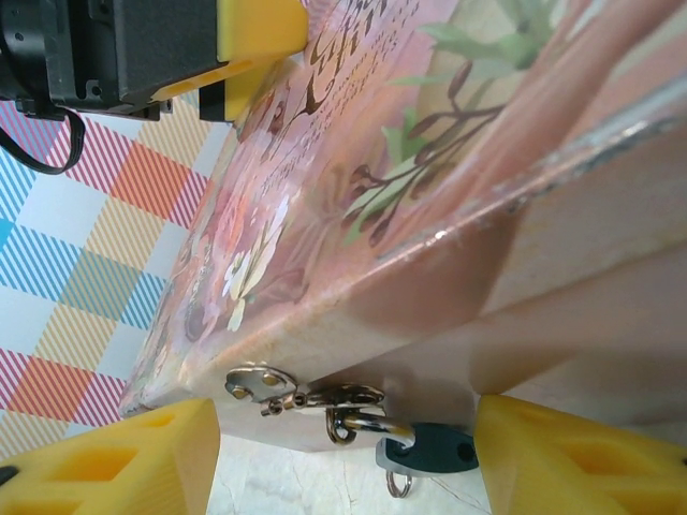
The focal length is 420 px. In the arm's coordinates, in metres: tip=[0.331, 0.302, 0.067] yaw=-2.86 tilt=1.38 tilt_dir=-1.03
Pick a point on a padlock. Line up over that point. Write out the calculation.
Padlock: pixel (429, 449)
Going straight down, the gripper lands at: (345, 418)
Error right in the picture ≈ -0.006 m, after correcting for the viewing angle (in raw pixels, the point is right of the landing spot)
Error up in the picture ≈ 0.002 m
Picture right, in the arm's axes = (cos(yaw), sin(yaw)) = (cos(-2.86), sin(-2.86)) = (-0.961, -0.278)
Picture up, in the arm's axes = (-sin(yaw), cos(yaw)) = (0.278, -0.961)
Move = error right × picture right + error up × picture up = -0.006 × (-0.961, -0.278) + 0.002 × (0.278, -0.961) = (0.006, 0.000) m
New position = tip + move = (0.331, 0.302) + (0.006, 0.000) = (0.337, 0.302) m
Length of the move = √(0.006² + 0.000²) = 0.006 m
Lined up already (within 0.02 m)? 0.006 < 0.02, so yes
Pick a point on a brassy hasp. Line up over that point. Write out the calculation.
Brassy hasp: pixel (306, 395)
Going straight down, the gripper lands at: (345, 418)
Error right in the picture ≈ -0.005 m
Error up in the picture ≈ 0.005 m
Picture right, in the arm's axes = (cos(yaw), sin(yaw)) = (cos(-2.86), sin(-2.86)) = (-0.961, -0.278)
Picture up, in the arm's axes = (-sin(yaw), cos(yaw)) = (0.278, -0.961)
Move = error right × picture right + error up × picture up = -0.005 × (-0.961, -0.278) + 0.005 × (0.278, -0.961) = (0.006, -0.003) m
New position = tip + move = (0.331, 0.302) + (0.006, -0.003) = (0.337, 0.299) m
Length of the move = √(0.006² + (-0.003)²) = 0.007 m
Lined up already (within 0.02 m)? 0.007 < 0.02, so yes
